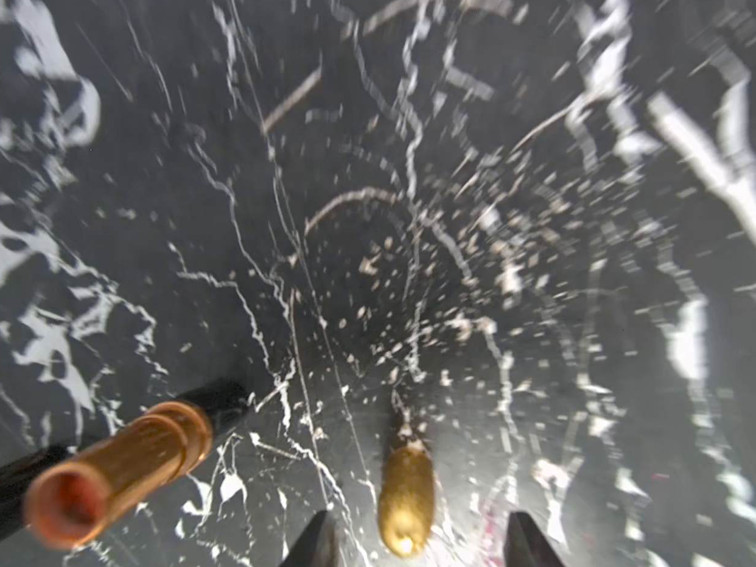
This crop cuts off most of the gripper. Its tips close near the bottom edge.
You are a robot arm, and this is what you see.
How much left-right adjustment before the fingers are lined up with the gold cap (millimeters)?
=> 6 left
So how far away from us is the gold cap in this picture (millimeters)? Leave out the unit.
=> 117
